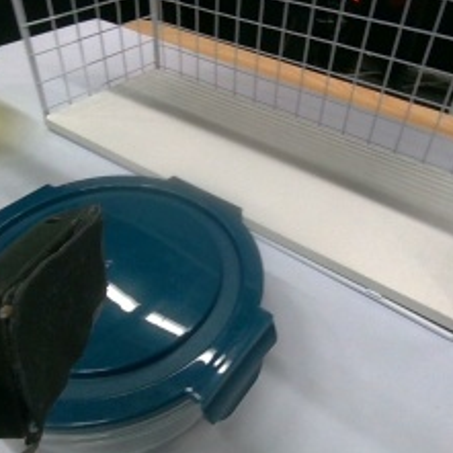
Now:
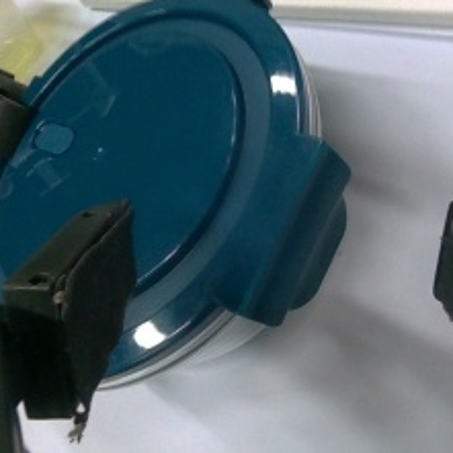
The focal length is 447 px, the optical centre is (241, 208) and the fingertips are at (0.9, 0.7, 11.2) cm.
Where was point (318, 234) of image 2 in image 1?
[251, 369]
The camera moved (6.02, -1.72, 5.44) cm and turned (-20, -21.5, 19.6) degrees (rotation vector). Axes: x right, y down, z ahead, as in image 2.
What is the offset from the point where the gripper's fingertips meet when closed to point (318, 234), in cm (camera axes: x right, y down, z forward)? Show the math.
In image 1: (251, 369)
Lens distortion: small
Without the rotation = (251, 369) rotated by (20, 21.5, -19.6) degrees = (452, 172)
Parallax in x = 452 − 318 = 134 px
Pixels from centre = 452 − 241 = 211 px
Depth = (focal length × move right − pixels from centre × move ahead) / parallax = (447 × 6.02 − 211 × 5.44) / 134 = (2690.94 − 1147.84) / 134 = 1543.1 / 134 = 11.5 cm
Right of the camera = (x − centre x) × depth / focal length = (318 − 241) × 11.5 / 447 = 2.0 cm
Down from the camera = (y − centre y) × depth / focal length = (234 − 208) × 11.5 / 447 = 0.7 cm
Offset = (right, down, depth) − fingertips = (2.0, 0.7, 11.5) − (0.9, 0.7, 11.2) = (1.1, 0.0, 0.3) cm
Between the fingers? yes
